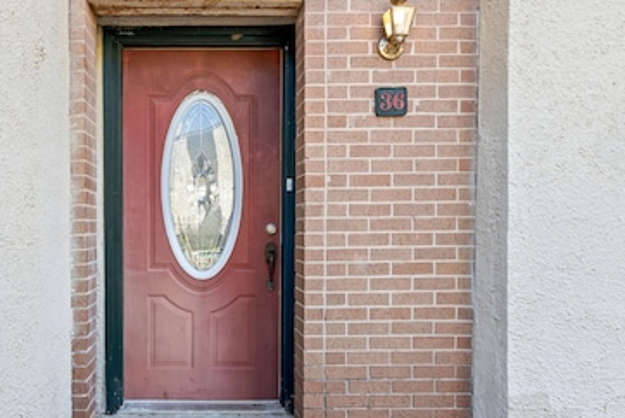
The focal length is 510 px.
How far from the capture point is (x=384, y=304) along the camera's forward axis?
282cm

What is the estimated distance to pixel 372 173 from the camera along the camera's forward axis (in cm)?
282

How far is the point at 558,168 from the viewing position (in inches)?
108

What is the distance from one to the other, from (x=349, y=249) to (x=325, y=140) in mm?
598

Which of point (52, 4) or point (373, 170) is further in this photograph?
point (373, 170)

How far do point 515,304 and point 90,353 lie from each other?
2268 mm

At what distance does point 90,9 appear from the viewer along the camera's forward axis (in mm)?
2688

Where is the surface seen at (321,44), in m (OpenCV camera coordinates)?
(0.03, -0.87, 2.79)

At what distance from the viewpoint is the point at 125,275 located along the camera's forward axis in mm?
3098

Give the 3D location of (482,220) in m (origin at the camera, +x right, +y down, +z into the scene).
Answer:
(0.86, 0.07, 2.85)

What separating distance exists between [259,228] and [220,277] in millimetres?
407

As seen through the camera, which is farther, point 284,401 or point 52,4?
point 284,401

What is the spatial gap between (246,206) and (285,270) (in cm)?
48

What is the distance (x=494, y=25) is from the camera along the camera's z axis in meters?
2.81

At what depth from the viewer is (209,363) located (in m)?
3.18

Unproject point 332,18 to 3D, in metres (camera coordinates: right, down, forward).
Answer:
(0.09, -1.01, 2.79)

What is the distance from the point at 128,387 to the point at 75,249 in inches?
42.2

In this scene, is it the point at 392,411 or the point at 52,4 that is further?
the point at 392,411

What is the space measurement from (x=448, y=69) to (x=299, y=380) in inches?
73.5

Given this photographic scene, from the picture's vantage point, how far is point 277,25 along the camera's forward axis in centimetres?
312

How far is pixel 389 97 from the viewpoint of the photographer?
2.82 meters
